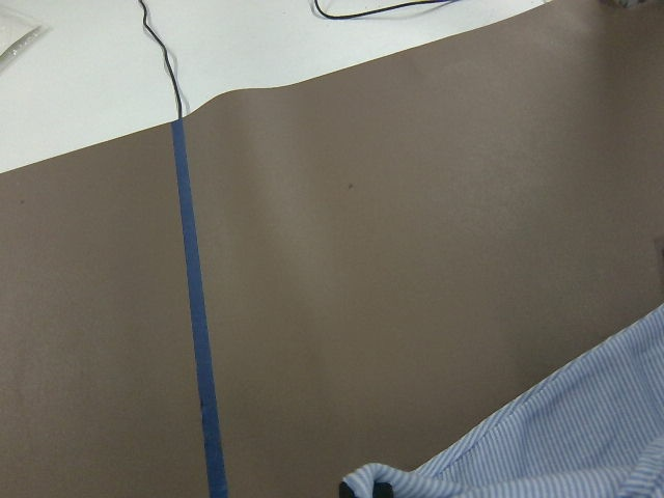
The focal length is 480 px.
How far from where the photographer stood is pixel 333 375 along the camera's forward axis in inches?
11.02

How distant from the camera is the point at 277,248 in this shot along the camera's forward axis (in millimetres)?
327

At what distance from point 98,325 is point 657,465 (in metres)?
0.325

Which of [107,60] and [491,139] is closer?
[491,139]

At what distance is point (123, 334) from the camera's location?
31.5 cm

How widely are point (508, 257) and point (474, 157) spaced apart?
8.1cm

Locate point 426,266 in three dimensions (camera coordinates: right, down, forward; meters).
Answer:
(0.059, 0.009, 0.303)

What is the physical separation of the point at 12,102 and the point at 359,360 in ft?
1.978

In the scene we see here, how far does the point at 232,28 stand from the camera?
618 mm

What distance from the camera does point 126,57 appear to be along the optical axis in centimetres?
62.6

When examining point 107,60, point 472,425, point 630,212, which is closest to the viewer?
point 472,425

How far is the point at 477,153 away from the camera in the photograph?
1.112ft

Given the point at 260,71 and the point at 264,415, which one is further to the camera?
the point at 260,71

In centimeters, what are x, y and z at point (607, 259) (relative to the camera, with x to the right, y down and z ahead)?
(16.4, 0.5, 28.7)

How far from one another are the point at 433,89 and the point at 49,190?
315mm

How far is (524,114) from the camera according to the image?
0.348 m

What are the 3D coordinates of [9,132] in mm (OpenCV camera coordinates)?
(-399, -148, 593)

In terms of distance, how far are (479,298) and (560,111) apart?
0.521ft

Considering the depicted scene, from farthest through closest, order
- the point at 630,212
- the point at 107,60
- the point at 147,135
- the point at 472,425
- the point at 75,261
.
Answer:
the point at 107,60 → the point at 147,135 → the point at 75,261 → the point at 630,212 → the point at 472,425

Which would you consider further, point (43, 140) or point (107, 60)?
point (107, 60)

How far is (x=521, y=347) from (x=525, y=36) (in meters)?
0.255

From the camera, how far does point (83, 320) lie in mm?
325

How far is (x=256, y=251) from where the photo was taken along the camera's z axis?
1.079 feet
